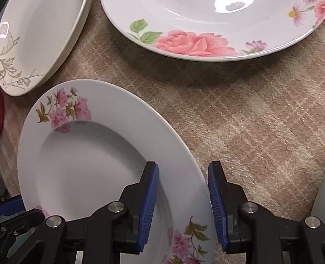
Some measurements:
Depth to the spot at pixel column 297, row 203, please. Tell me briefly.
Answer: I'd estimate 12 cm.
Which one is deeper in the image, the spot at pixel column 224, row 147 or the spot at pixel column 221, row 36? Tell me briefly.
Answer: Probably the spot at pixel column 224, row 147.
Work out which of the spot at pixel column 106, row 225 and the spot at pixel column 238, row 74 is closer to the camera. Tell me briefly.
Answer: The closer one is the spot at pixel column 106, row 225.
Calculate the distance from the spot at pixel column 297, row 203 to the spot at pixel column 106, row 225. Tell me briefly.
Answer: Estimated: 13 cm.
